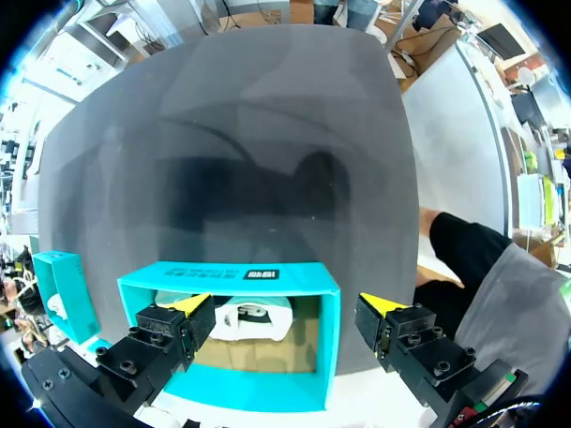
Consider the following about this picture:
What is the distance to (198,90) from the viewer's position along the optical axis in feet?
1.239

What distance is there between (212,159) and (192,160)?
0.154 feet

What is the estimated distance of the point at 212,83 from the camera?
1.237ft

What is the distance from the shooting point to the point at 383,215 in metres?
0.377

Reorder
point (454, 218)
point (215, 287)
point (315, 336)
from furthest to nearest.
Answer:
point (454, 218), point (315, 336), point (215, 287)

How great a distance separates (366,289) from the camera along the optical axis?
37.9 centimetres

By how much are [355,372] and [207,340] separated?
39.7cm

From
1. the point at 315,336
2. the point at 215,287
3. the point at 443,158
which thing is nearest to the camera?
the point at 215,287

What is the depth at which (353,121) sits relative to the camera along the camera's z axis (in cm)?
37.6

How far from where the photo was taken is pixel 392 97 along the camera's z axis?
0.373 m

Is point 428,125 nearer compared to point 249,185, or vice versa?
point 249,185

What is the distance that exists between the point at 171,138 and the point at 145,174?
106mm

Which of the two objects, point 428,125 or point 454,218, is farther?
point 428,125

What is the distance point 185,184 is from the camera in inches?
14.96

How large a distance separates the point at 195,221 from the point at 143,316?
1.146ft

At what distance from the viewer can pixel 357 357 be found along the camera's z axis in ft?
1.250

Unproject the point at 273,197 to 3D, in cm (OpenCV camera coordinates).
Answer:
(-2.3, -3.2, 37.9)

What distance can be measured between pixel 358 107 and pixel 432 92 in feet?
2.680

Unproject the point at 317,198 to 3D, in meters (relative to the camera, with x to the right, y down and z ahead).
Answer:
(0.061, -0.031, 0.378)

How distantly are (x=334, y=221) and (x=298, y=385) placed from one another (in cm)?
38.8

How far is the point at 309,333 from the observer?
0.376 m

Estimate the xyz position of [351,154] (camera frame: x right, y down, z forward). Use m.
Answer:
(0.133, -0.123, 0.377)

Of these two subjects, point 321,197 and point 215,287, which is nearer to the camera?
point 215,287
